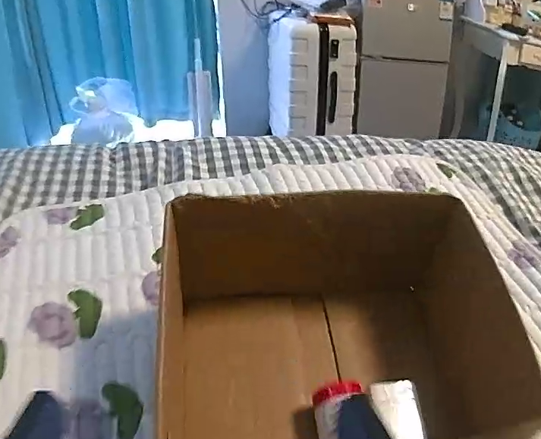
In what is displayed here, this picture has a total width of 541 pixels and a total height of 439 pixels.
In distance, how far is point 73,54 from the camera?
194.6 cm

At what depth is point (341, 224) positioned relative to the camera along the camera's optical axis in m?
0.337

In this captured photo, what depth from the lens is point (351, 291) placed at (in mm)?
389

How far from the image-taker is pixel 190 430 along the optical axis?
28.9 centimetres

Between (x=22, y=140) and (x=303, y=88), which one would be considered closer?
(x=303, y=88)

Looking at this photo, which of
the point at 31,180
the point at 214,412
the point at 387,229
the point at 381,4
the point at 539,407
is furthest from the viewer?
the point at 381,4

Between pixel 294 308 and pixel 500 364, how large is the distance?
0.170 meters

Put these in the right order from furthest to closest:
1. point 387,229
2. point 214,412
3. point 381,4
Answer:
1. point 381,4
2. point 387,229
3. point 214,412

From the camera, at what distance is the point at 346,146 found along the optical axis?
22.76 inches

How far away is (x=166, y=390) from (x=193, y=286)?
0.454 ft

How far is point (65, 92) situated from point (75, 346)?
2.017 meters

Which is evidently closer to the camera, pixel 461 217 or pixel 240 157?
pixel 461 217

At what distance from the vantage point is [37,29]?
5.993ft

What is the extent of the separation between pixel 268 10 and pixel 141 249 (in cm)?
179.6

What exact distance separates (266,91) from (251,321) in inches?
74.61

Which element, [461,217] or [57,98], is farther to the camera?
[57,98]

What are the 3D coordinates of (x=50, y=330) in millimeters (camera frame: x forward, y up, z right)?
(328, -85, -171)

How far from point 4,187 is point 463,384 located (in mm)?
488

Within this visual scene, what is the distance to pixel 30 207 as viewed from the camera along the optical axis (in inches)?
17.43

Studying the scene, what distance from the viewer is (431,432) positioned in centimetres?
29.8

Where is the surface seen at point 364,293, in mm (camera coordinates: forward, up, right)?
(390, -61, 81)

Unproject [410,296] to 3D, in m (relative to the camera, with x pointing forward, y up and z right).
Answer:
(0.393, -0.064, 0.123)

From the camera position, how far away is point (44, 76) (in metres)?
1.946
